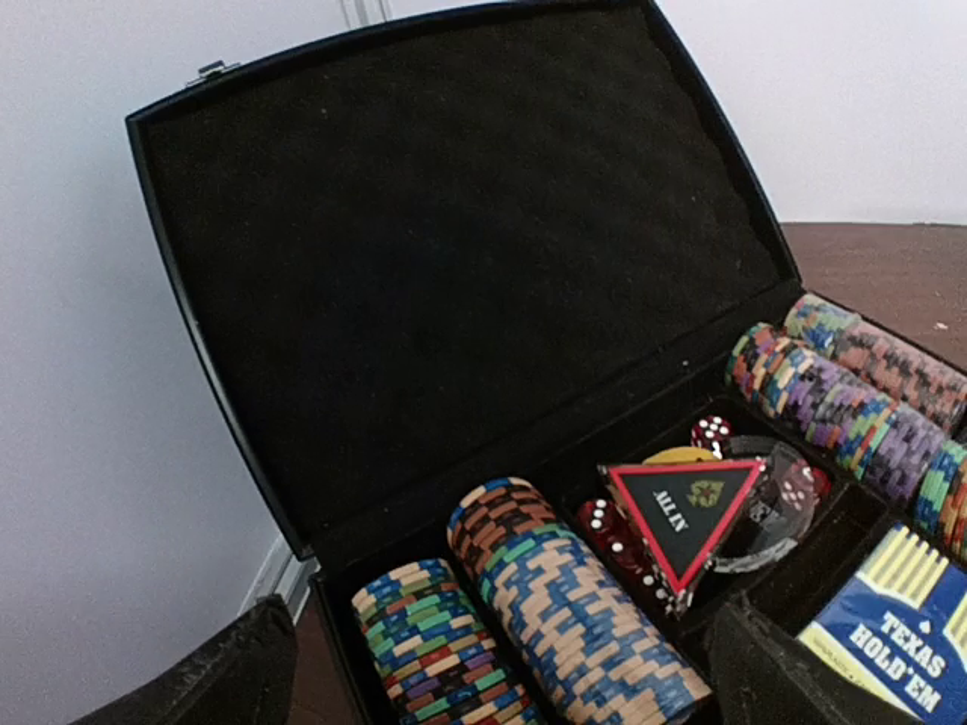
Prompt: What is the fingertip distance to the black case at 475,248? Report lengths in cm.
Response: Around 16.2 cm.

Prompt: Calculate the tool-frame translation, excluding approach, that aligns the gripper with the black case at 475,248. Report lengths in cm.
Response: 1.3 cm to the left, 4.7 cm up.

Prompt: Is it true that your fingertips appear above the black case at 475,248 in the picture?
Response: No.

